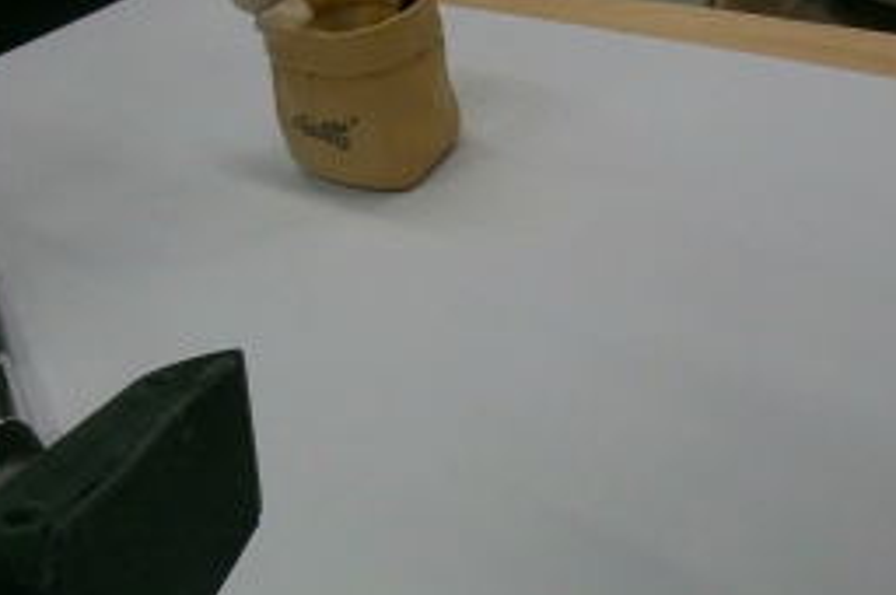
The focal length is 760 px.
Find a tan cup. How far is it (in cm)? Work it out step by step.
Pixel: (365, 96)
Edge pixels: (274, 95), (447, 69)
Size in the image = √((447 − 274)² + (95 − 69)²) = 175 px
Real size ≈ 7.7 cm
Depth = focal length × real size ÷ size in the image = 760 × 7.7 ÷ 175 = 33.4 cm
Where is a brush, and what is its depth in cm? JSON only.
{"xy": [12, 442], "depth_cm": 24.8}
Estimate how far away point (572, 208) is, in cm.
32.8
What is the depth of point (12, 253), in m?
0.351
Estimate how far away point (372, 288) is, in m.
0.304
